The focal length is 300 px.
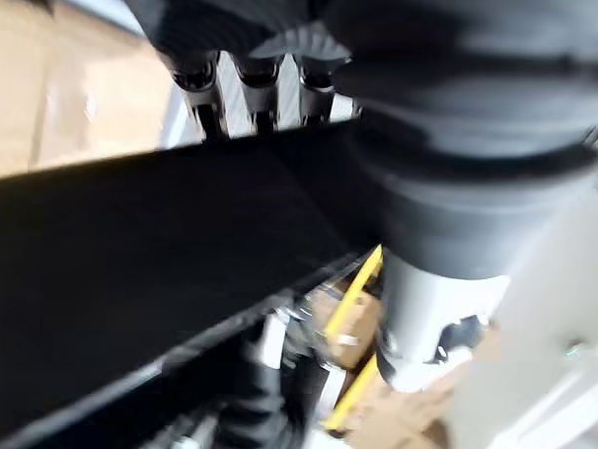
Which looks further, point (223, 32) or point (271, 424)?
point (271, 424)

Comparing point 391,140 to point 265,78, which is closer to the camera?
point 391,140

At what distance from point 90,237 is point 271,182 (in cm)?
5.0

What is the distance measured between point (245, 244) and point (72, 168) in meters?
0.053

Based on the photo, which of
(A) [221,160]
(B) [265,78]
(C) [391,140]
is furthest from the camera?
(B) [265,78]

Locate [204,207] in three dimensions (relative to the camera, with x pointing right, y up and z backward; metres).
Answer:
(-0.026, 0.005, -0.084)

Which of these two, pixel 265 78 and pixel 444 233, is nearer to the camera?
pixel 444 233

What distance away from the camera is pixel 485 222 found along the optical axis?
0.062 meters

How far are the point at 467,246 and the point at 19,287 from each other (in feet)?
0.334

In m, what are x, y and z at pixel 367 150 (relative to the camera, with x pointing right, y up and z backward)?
(0.016, 0.017, -0.068)

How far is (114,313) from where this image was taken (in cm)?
6.7

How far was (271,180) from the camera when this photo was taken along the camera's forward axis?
94 millimetres

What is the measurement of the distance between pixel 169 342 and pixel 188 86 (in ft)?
0.360

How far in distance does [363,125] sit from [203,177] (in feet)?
0.159

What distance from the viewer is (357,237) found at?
0.303ft

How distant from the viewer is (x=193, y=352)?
0.075 m

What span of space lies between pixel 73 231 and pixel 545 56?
4.03 inches

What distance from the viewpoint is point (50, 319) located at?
0.215ft

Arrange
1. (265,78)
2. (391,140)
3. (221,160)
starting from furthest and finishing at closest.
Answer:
(265,78), (221,160), (391,140)

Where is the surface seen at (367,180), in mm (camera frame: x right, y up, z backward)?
(22, 14, -94)

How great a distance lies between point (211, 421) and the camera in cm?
13.2

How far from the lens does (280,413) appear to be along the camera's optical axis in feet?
0.465

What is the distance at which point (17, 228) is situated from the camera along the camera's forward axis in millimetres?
74
